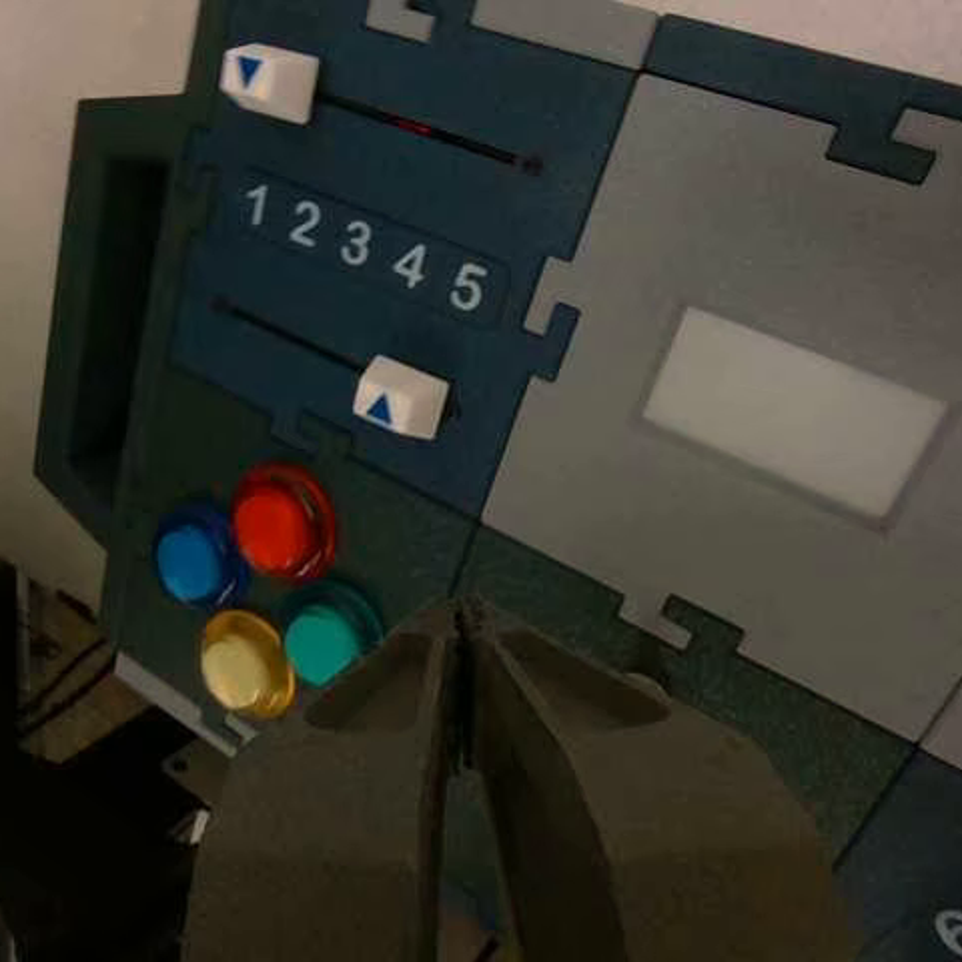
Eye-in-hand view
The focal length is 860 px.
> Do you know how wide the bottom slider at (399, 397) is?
Probably around 2.0 centimetres.
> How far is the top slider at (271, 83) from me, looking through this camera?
The top slider at (271, 83) sits about 18.0 centimetres away.
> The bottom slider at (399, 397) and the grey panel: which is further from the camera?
The bottom slider.
